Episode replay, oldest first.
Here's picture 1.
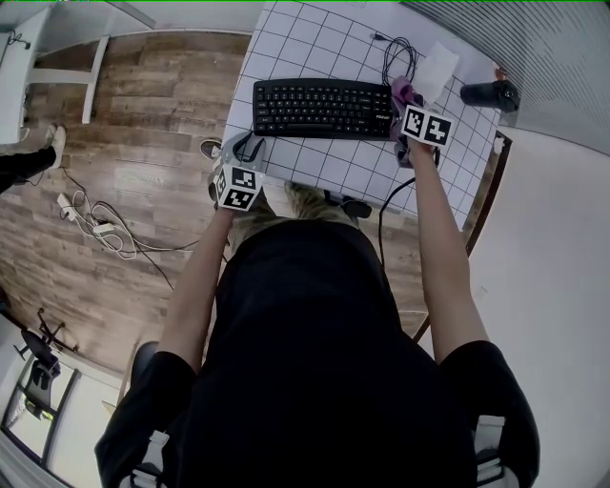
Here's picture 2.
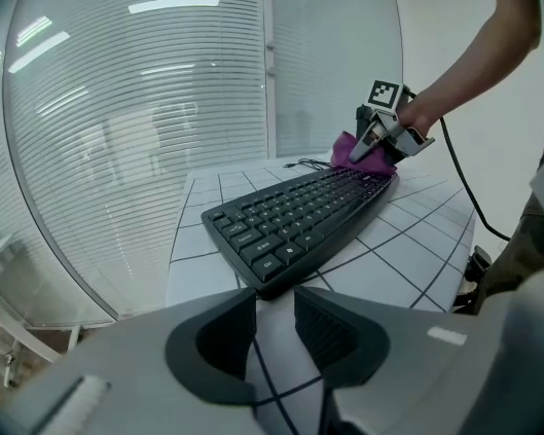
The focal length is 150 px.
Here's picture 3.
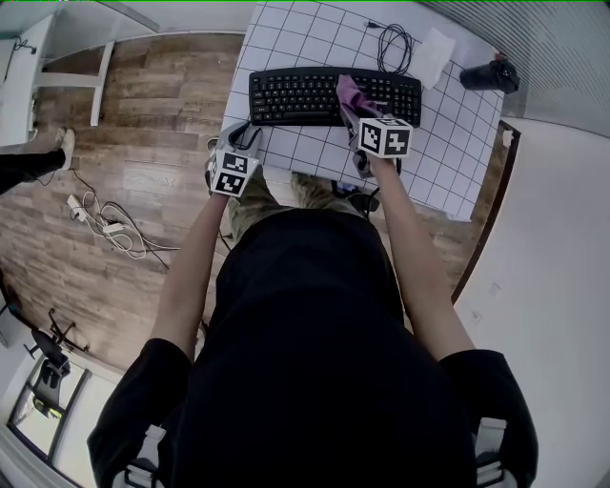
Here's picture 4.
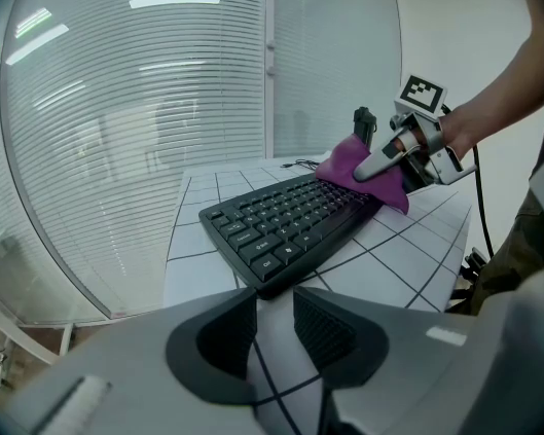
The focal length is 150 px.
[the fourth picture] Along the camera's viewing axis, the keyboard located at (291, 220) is 17.1 centimeters out.
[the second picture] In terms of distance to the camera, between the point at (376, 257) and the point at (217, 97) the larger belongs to the point at (217, 97).
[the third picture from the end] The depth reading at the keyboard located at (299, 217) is 17.5 centimeters.
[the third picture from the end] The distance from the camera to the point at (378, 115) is 22.2 centimeters.
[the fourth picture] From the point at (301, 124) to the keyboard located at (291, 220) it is 62.0 centimeters.
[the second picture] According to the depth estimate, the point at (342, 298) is 7.6 centimeters from the camera.
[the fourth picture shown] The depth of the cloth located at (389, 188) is 20.4 centimeters.
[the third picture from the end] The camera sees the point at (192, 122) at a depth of 44.9 centimeters.
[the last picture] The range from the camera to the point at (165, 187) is 50.9 centimeters.
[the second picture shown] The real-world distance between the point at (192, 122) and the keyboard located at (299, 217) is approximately 52.3 centimeters.
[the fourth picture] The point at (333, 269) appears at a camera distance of 13.7 centimeters.
